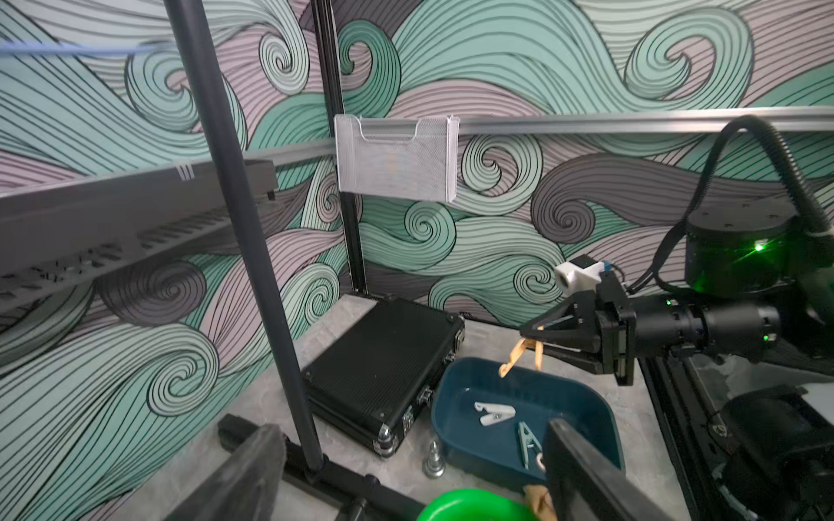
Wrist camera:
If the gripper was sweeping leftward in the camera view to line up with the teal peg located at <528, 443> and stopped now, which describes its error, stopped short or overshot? overshot
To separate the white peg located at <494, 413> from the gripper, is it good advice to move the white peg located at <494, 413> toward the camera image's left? no
